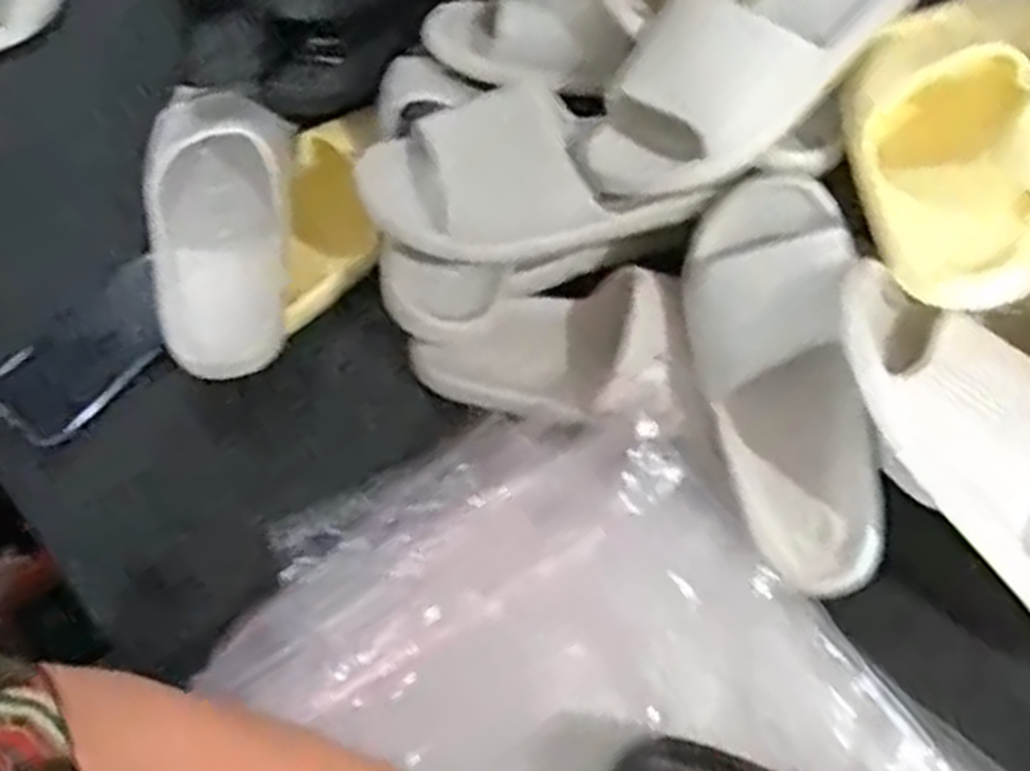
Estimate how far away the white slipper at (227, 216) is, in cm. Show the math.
Edge pixels: (222, 91), (209, 379)
Actual span across the view ≈ 21.4 cm
Apparent span = sqrt((222 - 209)^2 + (379 - 91)^2) = 288 px
Focal length ≈ 1040 px
Distance from the camera = focal length * actual span / apparent span = 1040 * 21.4 / 288 = 77.3 cm
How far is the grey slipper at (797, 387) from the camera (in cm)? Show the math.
Edge pixels: (765, 173), (811, 596)
Actual span across the view ≈ 26.8 cm
Apparent span = sqrt((811 - 765)^2 + (596 - 173)^2) = 425 px
Distance from the camera = focal length * actual span / apparent span = 1040 * 26.8 / 425 = 65.6 cm
